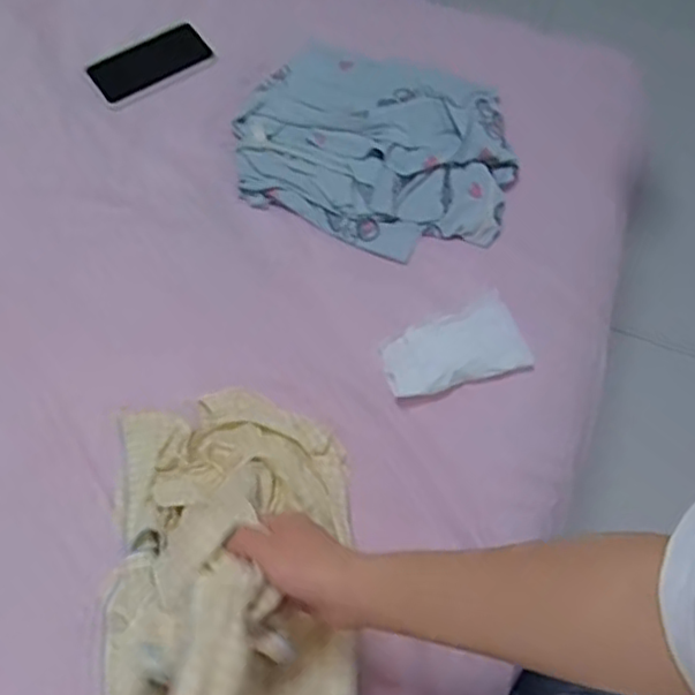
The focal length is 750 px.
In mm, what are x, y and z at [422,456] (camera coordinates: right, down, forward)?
(75, 110, 754)

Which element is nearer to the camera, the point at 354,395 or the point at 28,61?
the point at 354,395

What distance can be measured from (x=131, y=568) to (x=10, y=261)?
376 millimetres

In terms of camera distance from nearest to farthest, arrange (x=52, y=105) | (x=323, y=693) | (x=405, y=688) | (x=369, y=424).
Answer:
(x=323, y=693) → (x=405, y=688) → (x=369, y=424) → (x=52, y=105)

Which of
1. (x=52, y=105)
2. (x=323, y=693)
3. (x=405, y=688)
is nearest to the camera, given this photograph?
(x=323, y=693)

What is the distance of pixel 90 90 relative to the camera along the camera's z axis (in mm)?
913

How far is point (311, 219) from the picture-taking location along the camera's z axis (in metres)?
0.848

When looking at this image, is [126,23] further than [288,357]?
Yes

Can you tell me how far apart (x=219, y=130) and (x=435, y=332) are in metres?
0.359

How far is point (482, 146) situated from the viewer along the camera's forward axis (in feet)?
2.814

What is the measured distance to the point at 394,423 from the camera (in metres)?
0.764

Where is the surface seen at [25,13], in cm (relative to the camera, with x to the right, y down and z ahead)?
(-40.6, -42.2, 94.3)

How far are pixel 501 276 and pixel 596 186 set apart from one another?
0.585m

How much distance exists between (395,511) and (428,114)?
1.489 ft

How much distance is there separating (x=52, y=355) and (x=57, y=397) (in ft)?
0.156

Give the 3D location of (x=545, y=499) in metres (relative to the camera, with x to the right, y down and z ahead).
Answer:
(0.208, 0.159, 0.787)

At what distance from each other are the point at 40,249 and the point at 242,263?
22.7cm

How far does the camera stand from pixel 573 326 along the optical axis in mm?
844

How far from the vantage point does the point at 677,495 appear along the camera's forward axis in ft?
5.322

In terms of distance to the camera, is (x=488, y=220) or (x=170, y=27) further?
(x=170, y=27)

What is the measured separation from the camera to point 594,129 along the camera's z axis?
1.236m

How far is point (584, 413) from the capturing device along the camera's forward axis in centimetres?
85.5

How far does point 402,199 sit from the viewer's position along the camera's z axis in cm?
84.4
